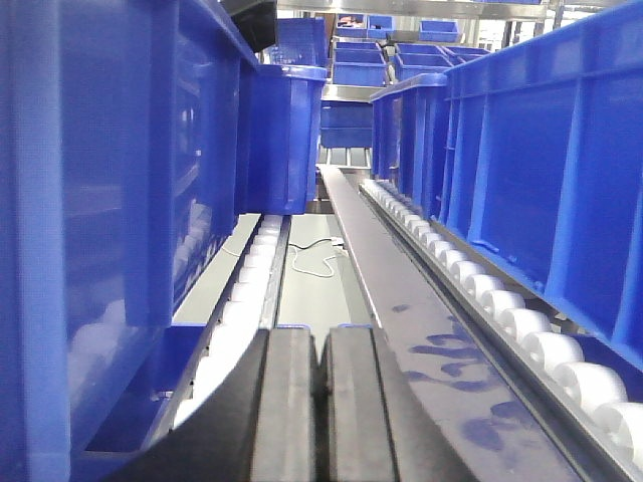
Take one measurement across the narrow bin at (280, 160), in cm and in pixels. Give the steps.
Real span: about 16.9 cm
Edges: (276, 213), (290, 66)
Span in the image = sqrt((290 - 276)^2 + (213 - 66)^2) = 148 px
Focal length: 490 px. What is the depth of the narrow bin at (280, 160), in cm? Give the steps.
Depth = focal length * real span / span in the image = 490 * 16.9 / 148 = 56.0 cm
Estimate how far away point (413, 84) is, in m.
0.595
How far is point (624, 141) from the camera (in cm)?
25.0
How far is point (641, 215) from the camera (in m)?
0.201
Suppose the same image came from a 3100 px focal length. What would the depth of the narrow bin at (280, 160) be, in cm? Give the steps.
Depth = focal length * real span / span in the image = 3100 * 16.9 / 148 = 354.0 cm
